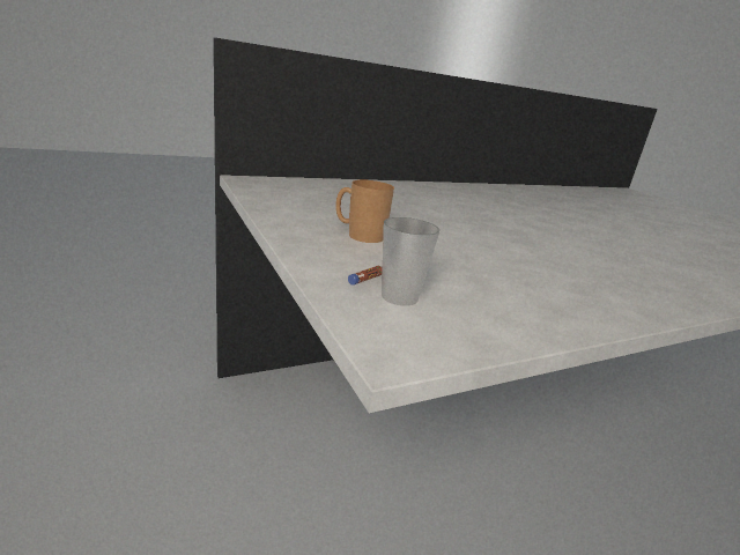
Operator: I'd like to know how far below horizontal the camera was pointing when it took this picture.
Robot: Approx. 23 degrees.
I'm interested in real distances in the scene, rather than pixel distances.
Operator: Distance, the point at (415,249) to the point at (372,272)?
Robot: Approx. 0.125 meters.
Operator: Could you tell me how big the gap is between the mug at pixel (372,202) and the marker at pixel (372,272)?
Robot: Approx. 0.139 meters.
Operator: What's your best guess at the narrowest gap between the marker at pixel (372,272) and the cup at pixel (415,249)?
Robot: Approx. 0.034 meters.
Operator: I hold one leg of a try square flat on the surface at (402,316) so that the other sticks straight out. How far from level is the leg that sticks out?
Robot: Approx. 90 degrees.
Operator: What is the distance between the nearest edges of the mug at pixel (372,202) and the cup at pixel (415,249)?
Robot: Approx. 0.188 meters.
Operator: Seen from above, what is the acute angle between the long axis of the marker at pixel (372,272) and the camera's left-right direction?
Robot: Approx. 49 degrees.
